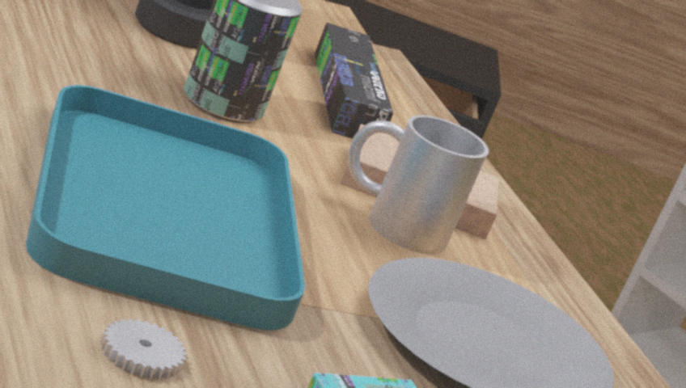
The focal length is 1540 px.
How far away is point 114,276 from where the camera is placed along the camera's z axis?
1.00m

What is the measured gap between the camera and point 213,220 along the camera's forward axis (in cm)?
114.3

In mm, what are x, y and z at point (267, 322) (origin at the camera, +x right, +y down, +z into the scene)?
(-50, 86, 1030)

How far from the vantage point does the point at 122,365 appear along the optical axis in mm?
929

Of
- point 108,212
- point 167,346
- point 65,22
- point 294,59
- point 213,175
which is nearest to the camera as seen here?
point 167,346

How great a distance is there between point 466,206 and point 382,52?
39.9cm

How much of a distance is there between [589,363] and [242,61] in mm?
393

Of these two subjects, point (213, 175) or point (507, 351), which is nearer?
point (507, 351)

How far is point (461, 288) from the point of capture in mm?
1176

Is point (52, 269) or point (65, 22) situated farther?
point (65, 22)

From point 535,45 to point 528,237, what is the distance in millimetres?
3087

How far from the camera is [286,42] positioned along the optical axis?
4.309 feet

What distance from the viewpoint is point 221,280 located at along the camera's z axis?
1065 millimetres

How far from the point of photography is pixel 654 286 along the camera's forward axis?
2939 mm

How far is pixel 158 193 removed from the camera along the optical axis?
115.0cm

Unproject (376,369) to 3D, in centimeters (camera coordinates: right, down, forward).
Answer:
(2.3, 11.8, 104.1)

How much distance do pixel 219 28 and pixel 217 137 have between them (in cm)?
10.3

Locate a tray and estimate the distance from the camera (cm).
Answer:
(167, 209), 113.2 cm

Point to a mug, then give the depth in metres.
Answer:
(421, 180), 1.204 metres
